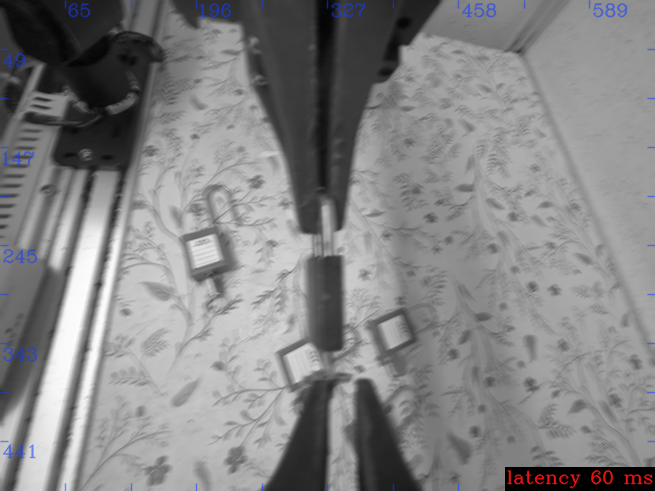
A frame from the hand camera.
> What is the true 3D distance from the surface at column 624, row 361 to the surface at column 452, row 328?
27.7 cm.
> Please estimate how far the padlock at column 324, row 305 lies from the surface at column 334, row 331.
0.8 cm.
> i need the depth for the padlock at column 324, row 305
8.7 cm.
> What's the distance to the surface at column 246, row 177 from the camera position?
36.1 cm.
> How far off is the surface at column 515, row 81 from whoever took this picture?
55.1 cm.
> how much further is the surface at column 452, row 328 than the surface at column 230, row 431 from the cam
7.4 cm.
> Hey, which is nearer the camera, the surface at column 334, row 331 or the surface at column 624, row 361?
The surface at column 334, row 331.
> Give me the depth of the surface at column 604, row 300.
40.4 cm.
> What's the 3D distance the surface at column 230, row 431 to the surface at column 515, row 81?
74.7 cm.
